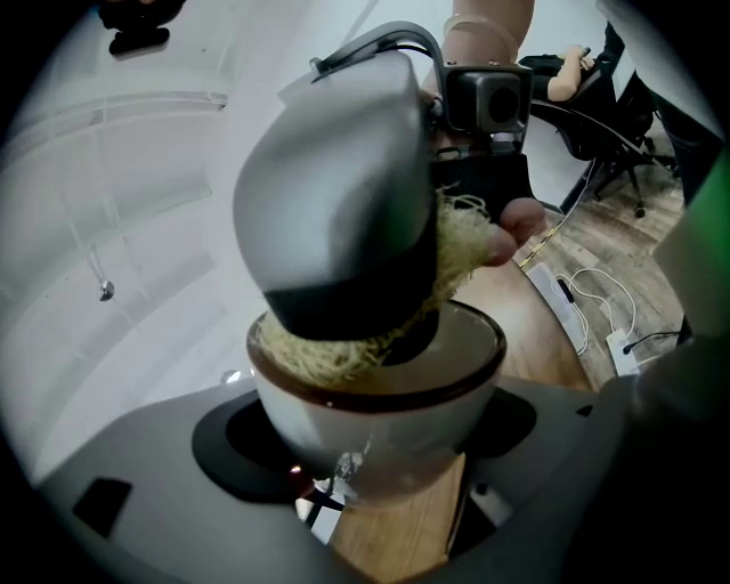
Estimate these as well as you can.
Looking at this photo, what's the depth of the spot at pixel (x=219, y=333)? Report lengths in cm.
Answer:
322.7cm
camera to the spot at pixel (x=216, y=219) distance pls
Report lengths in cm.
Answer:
204.4cm
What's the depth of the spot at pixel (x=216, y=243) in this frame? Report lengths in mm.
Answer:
2327mm
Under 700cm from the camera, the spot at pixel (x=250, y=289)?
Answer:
yes
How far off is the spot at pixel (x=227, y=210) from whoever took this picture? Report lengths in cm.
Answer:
189.5cm
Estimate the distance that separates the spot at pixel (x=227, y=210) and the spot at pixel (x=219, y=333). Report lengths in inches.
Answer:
115.5in
